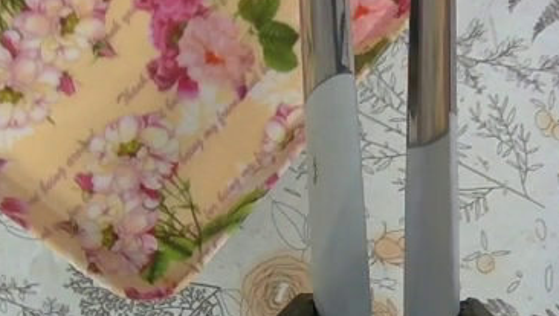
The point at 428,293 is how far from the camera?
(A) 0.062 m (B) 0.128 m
(B)
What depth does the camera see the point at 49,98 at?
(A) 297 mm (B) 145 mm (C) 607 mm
(A)
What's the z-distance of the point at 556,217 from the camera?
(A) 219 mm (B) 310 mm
(B)
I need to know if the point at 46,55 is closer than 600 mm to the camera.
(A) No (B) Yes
(B)
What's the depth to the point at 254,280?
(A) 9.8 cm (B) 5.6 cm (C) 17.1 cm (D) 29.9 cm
(D)
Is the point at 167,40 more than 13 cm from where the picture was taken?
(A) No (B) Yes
(B)
